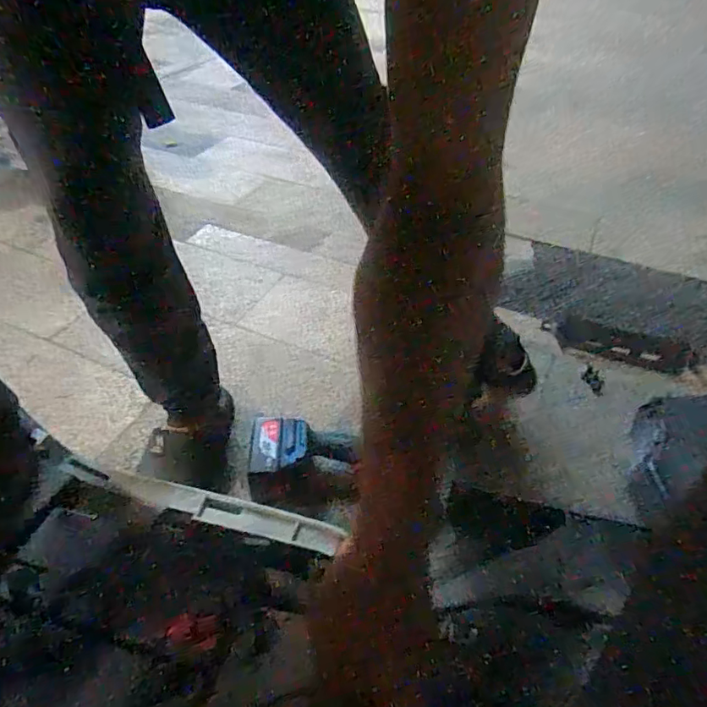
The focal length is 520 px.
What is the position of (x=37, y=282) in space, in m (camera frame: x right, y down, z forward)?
(-0.621, -0.139, 1.031)

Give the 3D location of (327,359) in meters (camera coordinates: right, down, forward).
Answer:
(-0.048, 0.012, 0.985)

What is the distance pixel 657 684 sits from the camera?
0.874 ft

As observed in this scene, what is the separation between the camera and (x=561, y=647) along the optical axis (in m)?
0.313

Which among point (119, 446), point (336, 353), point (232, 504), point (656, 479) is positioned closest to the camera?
point (656, 479)

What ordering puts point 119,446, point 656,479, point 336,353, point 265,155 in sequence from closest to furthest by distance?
point 656,479 < point 119,446 < point 336,353 < point 265,155

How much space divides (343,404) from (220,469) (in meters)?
0.230

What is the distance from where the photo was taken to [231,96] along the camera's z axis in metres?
1.634

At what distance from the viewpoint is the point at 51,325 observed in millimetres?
1014

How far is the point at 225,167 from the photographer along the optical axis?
1.489m

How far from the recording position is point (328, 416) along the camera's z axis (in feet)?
2.938

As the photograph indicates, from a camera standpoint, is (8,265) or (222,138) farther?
(222,138)

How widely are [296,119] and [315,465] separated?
1.604 feet

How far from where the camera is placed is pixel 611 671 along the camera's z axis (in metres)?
0.286

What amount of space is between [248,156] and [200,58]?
1.196 feet

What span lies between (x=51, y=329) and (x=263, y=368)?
1.397 feet

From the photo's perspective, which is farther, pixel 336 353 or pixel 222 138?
pixel 222 138

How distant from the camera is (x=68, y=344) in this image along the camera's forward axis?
3.295 ft

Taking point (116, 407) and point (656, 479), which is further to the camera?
point (116, 407)

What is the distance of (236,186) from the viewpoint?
4.775 feet

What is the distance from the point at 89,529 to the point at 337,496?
410 millimetres

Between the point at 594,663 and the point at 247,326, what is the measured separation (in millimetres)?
860

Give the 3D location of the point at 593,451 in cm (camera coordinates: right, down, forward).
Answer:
(14.4, 5.9, 31.5)
